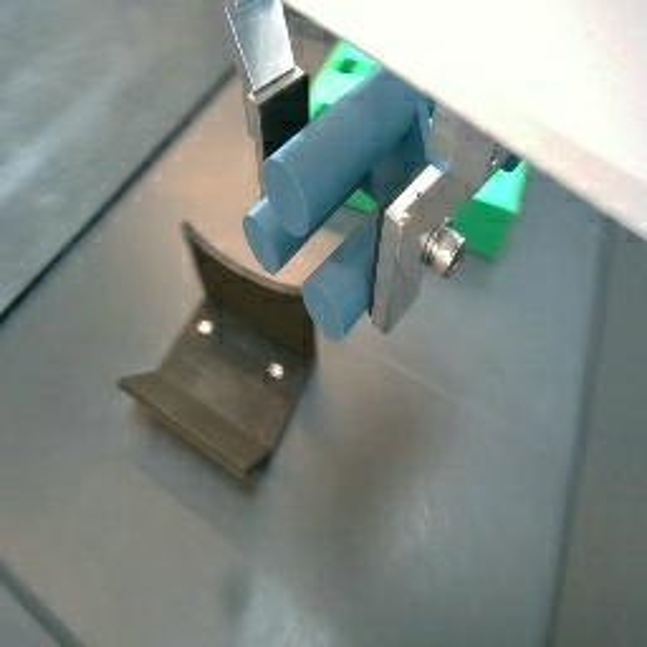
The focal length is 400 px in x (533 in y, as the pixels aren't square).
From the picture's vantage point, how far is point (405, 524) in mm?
281

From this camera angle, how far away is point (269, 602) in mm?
263

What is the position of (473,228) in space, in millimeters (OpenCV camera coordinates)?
(150, -68, 375)

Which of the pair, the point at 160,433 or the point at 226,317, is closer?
the point at 160,433

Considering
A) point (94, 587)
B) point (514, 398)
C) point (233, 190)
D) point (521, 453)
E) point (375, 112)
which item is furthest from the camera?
point (233, 190)

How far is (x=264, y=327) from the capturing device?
0.348 meters

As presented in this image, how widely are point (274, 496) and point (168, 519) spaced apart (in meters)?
0.079

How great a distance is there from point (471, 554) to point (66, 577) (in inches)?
11.16

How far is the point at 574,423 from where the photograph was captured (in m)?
0.308

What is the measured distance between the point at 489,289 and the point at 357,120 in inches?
11.42

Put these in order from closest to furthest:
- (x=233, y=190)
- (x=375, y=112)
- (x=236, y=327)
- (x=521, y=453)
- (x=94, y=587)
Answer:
1. (x=375, y=112)
2. (x=94, y=587)
3. (x=521, y=453)
4. (x=236, y=327)
5. (x=233, y=190)

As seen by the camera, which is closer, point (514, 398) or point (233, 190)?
point (514, 398)

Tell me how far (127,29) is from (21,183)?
0.197 m

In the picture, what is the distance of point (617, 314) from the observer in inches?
13.07

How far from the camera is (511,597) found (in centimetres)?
25.6

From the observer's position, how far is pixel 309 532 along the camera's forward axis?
0.282m

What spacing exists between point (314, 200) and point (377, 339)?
0.243 m

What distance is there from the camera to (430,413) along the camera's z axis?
1.045 ft

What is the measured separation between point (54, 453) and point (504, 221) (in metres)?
0.414

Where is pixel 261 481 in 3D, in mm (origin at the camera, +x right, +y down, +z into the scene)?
(-42, 91, 301)

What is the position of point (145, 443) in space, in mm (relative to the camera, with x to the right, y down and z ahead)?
(-139, 73, 319)

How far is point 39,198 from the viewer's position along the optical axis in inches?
16.01

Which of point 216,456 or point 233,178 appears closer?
point 216,456
